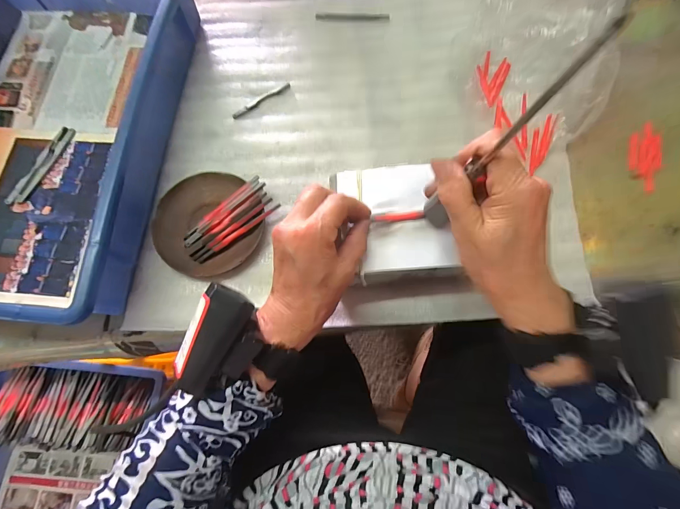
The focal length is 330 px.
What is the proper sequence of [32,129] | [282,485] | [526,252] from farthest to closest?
[32,129] → [282,485] → [526,252]

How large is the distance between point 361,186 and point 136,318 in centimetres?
26.1

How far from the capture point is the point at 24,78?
0.419m

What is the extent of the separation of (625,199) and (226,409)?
442 mm

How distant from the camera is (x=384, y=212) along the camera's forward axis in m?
0.293

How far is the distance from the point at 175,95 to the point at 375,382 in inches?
29.13

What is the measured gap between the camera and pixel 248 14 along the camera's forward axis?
443 millimetres

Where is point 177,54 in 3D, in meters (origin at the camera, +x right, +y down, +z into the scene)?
(-0.189, -0.233, 0.381)

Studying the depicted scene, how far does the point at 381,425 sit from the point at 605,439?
0.833ft

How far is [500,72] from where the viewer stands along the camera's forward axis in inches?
15.66

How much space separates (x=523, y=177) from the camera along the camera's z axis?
0.198m

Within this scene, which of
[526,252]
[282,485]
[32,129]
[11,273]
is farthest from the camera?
[32,129]

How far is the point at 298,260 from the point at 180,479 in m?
0.171

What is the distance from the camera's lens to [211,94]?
1.329 feet

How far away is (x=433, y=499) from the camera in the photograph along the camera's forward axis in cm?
24.4

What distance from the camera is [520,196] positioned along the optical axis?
199 millimetres

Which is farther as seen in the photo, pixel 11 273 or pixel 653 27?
pixel 653 27

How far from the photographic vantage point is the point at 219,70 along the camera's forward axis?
415mm

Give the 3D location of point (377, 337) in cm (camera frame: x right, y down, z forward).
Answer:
(9.7, 22.0, 86.6)

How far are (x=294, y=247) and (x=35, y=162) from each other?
0.366 m

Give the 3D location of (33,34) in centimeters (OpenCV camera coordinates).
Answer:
(-41.6, -29.9, 44.0)

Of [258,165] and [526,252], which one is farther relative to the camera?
[258,165]

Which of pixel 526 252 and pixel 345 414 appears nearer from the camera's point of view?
pixel 526 252
